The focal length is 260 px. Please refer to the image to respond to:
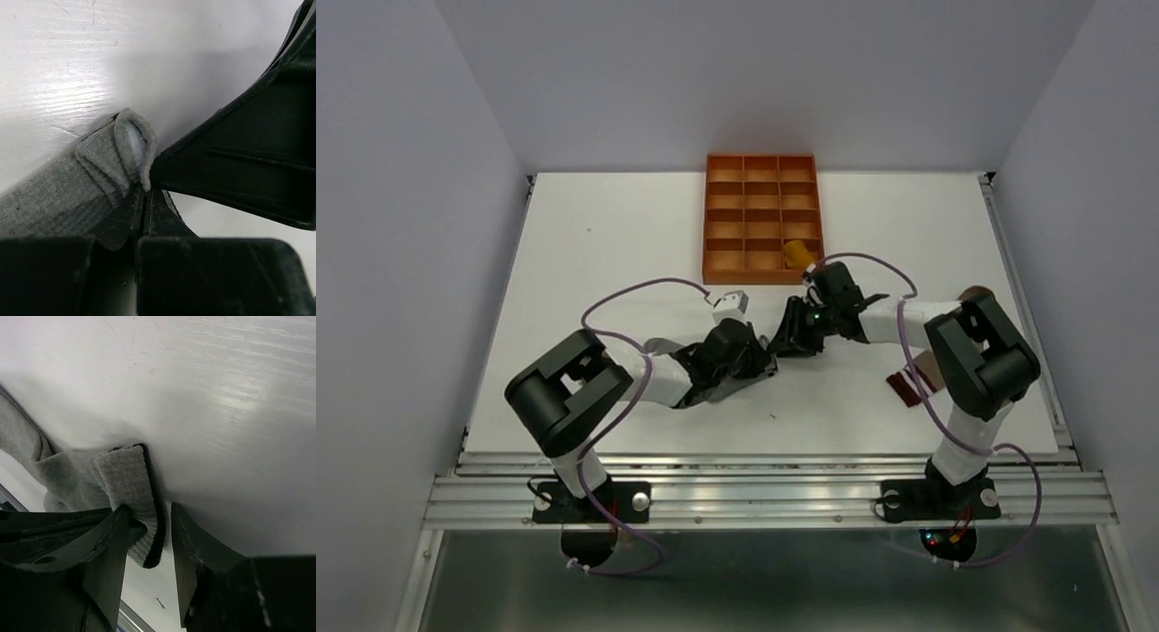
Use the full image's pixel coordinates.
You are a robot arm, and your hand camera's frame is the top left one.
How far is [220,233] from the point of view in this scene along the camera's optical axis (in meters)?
0.20

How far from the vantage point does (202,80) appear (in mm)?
179

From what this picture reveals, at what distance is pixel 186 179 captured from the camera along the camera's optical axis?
129mm

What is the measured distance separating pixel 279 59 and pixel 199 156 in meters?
0.05

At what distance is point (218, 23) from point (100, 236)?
0.17 meters

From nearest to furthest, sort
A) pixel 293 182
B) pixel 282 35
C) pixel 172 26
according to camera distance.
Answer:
pixel 293 182, pixel 172 26, pixel 282 35

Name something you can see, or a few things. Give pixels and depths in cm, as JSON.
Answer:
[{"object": "soft grey knitted ankle sock", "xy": [69, 194], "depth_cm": 13.0}]

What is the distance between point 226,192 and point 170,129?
6.3 cm

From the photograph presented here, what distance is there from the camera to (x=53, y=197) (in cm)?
12.6

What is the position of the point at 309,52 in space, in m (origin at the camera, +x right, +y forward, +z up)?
(0.057, 0.097, 0.039)

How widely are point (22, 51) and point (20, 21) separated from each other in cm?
1.3

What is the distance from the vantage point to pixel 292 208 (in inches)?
4.20

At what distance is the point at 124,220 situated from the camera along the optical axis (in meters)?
0.09

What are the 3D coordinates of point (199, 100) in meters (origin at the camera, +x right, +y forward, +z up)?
(0.028, 0.178, 0.039)

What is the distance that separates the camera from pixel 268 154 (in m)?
0.11

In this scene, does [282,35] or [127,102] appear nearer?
[127,102]

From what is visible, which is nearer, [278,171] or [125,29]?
[278,171]

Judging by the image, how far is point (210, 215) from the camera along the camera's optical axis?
0.19 meters
